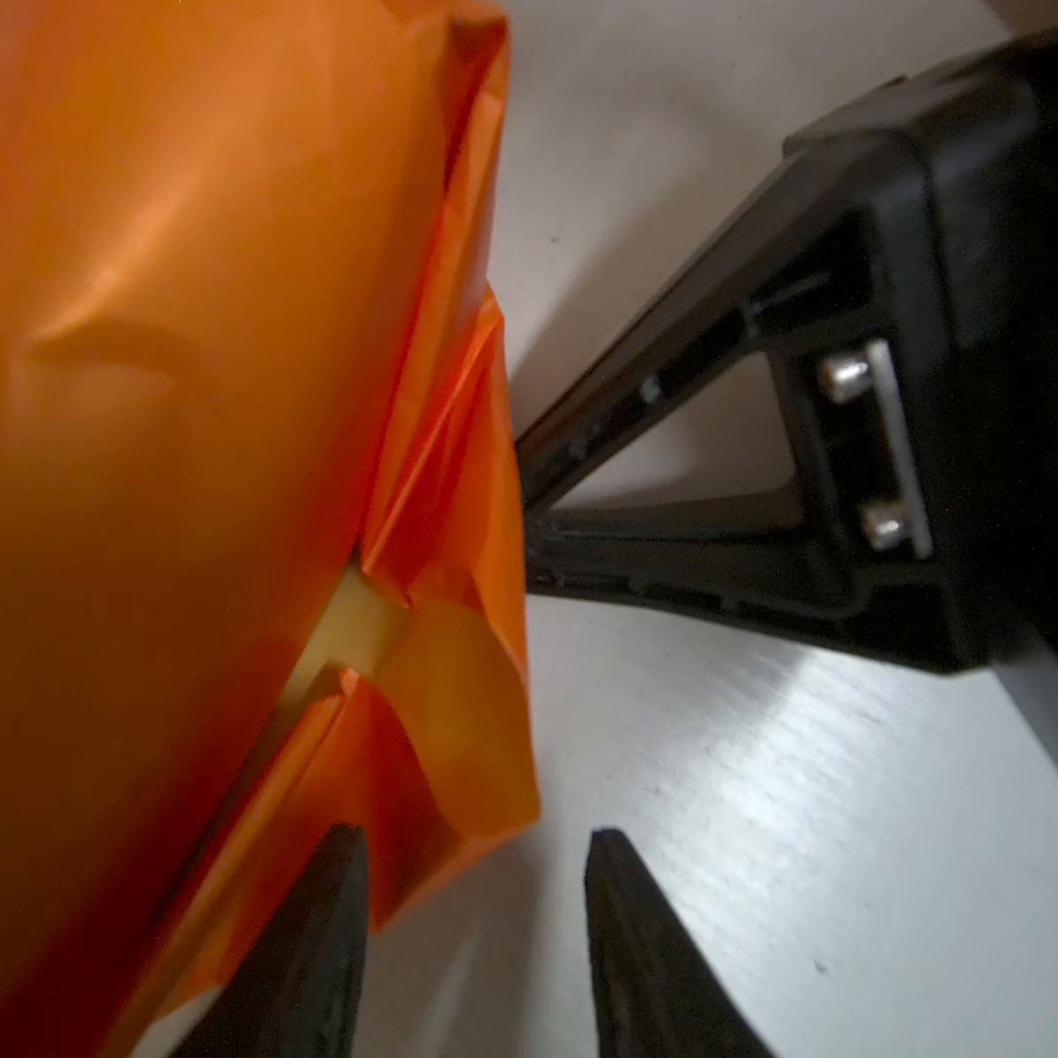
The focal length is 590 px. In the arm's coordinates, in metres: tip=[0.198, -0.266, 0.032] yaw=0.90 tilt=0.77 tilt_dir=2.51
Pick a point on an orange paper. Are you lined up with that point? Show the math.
Orange paper: at (71, 328)
Where the gripper would land if it went straight down: (476, 844)
Gap right in the picture ≈ -0.034 m
Gap up in the picture ≈ 0.053 m
Picture right, in the arm's axes = (cos(yaw), sin(yaw)) = (cos(0.90), sin(0.90)) = (0.622, 0.783)
Picture up, in the arm's axes = (-sin(yaw), cos(yaw)) = (-0.783, 0.622)
Move = gap right × picture right + gap up × picture up = -0.034 × (0.622, 0.783) + 0.053 × (-0.783, 0.622) = (-0.063, 0.006) m
New position = tip + move = (0.198, -0.266) + (-0.063, 0.006) = (0.135, -0.260) m
Length of the move = √((-0.063)² + 0.006²) = 0.063 m
Lined up (within 0.02 m)? 0.063 ≥ 0.02, so no
